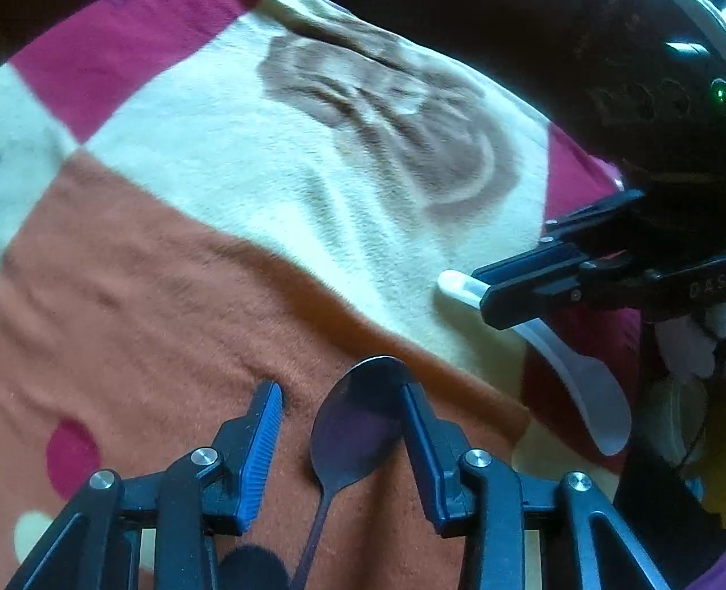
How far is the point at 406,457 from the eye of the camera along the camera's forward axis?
0.405ft

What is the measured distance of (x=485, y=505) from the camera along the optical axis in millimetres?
61

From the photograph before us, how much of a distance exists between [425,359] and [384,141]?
12.1 cm

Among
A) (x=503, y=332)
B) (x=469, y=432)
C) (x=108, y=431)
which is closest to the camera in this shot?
(x=108, y=431)

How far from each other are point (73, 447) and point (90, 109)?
6.78 inches

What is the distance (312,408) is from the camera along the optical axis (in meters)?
0.12

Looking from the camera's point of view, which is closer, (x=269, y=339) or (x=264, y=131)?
(x=269, y=339)

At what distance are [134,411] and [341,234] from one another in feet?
0.37

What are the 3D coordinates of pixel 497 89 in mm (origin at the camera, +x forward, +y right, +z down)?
(233, 110, -165)

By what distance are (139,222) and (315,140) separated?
0.323 ft

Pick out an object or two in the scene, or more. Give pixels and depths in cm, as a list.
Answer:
- dark metal spoon [359,427]: 11.7 cm
- fleece blanket [162,290]: 12.5 cm

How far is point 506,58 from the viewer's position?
25.8cm

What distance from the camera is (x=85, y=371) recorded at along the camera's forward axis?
4.06 inches

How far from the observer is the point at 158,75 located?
0.16 metres

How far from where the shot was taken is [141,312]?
11.9 centimetres

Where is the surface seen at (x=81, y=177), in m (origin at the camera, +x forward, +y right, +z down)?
(0.127, -0.139, -0.061)

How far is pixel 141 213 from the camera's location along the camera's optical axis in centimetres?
13.4

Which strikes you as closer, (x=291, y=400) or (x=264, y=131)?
(x=291, y=400)
